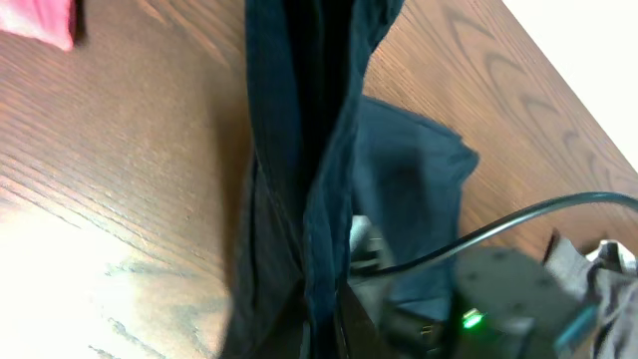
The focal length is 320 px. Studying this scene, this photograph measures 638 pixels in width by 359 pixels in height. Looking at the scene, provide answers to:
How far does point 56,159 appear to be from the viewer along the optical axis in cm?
24.3

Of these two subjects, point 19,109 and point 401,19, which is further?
point 401,19

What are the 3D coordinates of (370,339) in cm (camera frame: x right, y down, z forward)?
(0.9, 3.1, 6.2)

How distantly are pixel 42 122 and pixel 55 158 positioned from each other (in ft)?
0.091

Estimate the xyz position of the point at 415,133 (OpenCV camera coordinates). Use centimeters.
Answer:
(11.7, -5.9, 40.5)

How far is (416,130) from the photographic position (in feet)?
1.328

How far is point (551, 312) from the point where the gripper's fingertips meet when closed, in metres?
0.137

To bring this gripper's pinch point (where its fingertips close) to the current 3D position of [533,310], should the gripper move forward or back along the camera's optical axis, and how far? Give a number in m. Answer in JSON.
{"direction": "forward", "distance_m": 0.067}

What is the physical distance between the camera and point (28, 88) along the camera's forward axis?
9.26 inches

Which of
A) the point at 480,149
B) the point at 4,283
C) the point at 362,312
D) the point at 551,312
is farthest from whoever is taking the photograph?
the point at 480,149

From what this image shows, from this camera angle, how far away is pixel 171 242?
0.280m

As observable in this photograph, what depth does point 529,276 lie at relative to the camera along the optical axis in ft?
0.589

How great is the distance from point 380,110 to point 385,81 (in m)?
0.038

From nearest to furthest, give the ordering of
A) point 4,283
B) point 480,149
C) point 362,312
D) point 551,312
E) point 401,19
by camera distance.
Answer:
point 362,312, point 551,312, point 4,283, point 401,19, point 480,149

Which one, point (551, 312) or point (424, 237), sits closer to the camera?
point (551, 312)

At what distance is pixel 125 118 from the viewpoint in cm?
26.3

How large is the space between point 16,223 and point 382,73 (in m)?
0.366

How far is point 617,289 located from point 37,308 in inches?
32.35

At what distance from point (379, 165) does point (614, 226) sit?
1.989 ft

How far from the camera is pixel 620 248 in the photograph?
0.605 m

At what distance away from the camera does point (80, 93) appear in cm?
24.9

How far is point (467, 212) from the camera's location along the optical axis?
17.82 inches

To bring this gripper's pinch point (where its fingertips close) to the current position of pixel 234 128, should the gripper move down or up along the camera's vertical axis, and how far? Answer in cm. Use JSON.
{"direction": "up", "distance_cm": 8.3}

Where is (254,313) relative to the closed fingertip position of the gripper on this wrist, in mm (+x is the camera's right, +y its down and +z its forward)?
(-60, 88, 200)

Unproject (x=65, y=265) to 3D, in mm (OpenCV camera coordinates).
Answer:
(-197, 65, 246)

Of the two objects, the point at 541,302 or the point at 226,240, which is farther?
the point at 226,240

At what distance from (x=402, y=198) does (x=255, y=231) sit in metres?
0.188
